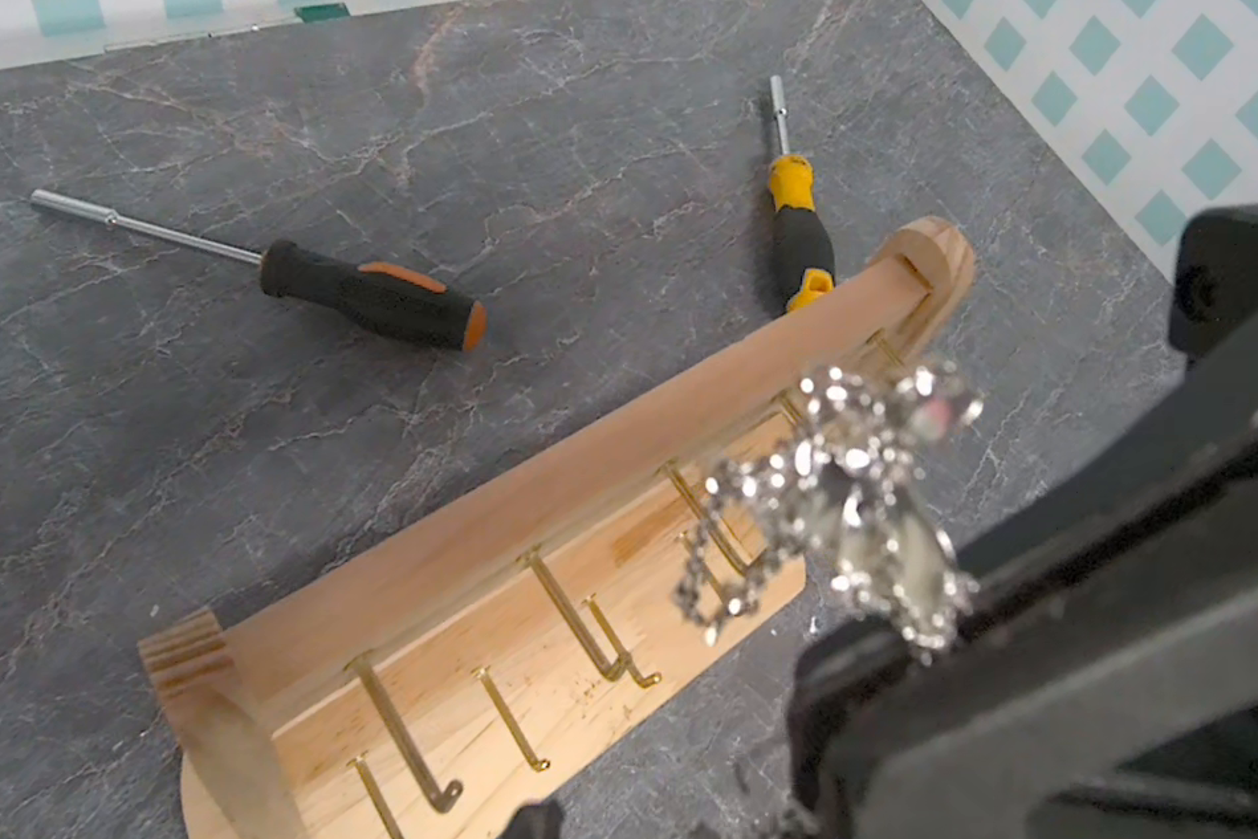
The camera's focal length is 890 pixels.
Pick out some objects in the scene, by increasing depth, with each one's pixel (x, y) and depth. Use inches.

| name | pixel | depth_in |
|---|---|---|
| black yellow screwdriver | [386, 300] | 15.3 |
| black yellow screwdriver | [802, 257] | 19.1 |

